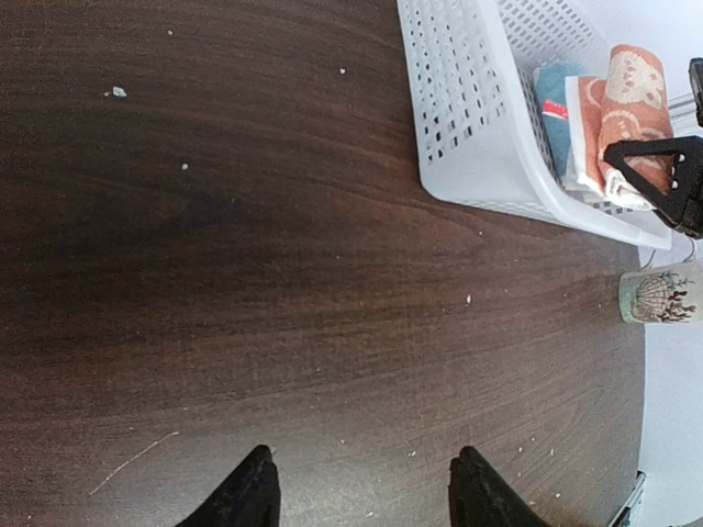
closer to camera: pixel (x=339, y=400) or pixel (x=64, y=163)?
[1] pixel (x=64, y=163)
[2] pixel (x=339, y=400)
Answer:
1
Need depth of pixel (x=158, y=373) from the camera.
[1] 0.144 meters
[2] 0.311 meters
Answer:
1
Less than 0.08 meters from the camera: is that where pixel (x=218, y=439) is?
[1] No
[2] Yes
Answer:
1
